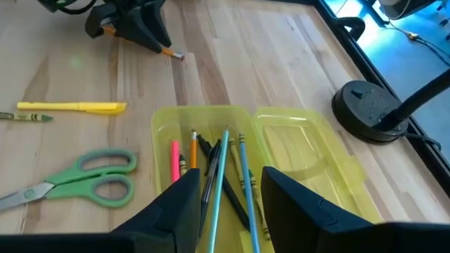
depth of the green-yellow crayon at column 11, row 116
Tell me briefly.
=> Estimated at 322 millimetres.
What is the lateral distance, with direction, from the gripper tips to the green-yellow crayon at column 11, row 116? Tell me briefly.
=> 259 millimetres left, approximately.
